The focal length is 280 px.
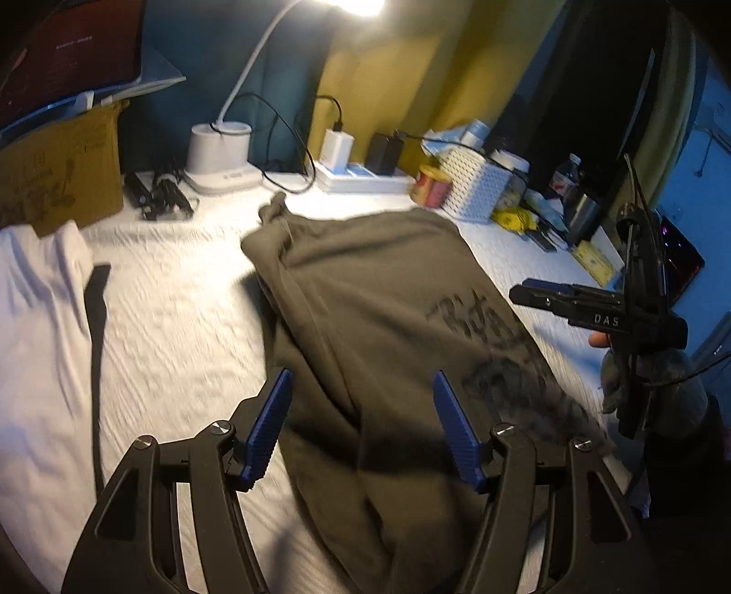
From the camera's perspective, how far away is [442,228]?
1.070 ft

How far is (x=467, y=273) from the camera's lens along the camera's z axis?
0.914 ft

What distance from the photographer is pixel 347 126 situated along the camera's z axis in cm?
37.3

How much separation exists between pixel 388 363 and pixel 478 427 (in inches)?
4.03

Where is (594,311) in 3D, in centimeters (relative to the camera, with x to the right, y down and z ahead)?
(16.7, 0.6, 15.2)

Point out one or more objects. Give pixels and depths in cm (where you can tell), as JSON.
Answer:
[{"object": "white garment", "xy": [41, 311]}, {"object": "olive-green shirt", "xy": [365, 320], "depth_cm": 19.7}]

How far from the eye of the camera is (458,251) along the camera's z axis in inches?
11.91

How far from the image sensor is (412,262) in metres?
0.27

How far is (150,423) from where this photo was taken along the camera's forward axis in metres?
0.11

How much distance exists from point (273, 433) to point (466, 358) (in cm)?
14.7

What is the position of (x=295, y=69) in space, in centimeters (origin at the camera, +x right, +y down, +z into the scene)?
(-9.3, -31.7, 27.7)

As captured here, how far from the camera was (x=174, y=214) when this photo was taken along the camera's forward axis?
0.24 metres

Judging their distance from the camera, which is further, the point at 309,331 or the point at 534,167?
the point at 534,167

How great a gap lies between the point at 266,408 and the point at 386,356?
105 millimetres

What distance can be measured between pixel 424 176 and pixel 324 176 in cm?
16.6

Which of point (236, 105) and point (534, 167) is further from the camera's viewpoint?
point (534, 167)

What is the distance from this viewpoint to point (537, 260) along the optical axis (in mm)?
446

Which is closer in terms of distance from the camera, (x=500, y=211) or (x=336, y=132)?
(x=336, y=132)
